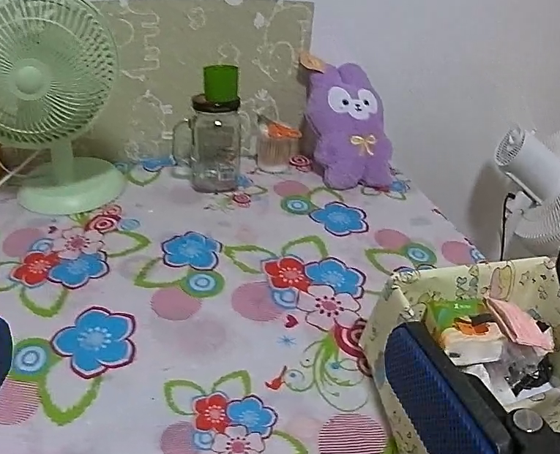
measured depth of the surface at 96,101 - 0.511 m
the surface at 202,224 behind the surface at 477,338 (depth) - 0.277 m
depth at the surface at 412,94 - 0.838 m
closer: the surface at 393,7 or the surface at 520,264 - the surface at 520,264
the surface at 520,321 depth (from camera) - 0.343 m
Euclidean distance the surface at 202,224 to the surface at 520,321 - 0.412 m
